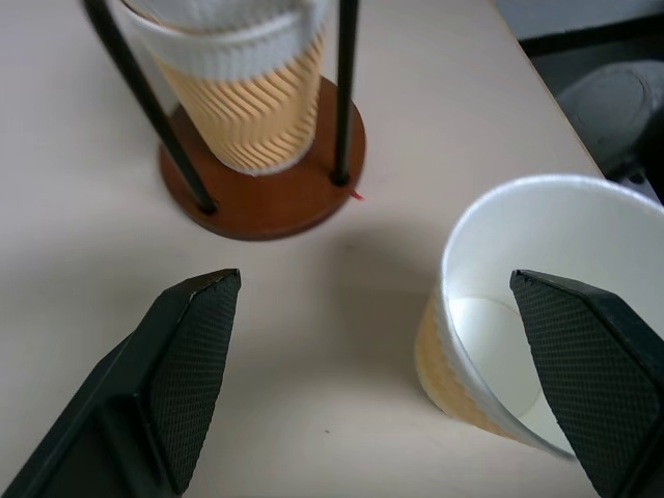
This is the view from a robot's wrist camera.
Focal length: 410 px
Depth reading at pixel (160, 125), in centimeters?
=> 14 cm
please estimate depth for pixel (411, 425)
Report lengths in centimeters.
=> 17 cm
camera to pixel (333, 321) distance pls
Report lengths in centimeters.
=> 18 cm
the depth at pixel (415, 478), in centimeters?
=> 16 cm
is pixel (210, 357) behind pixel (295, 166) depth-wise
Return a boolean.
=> false
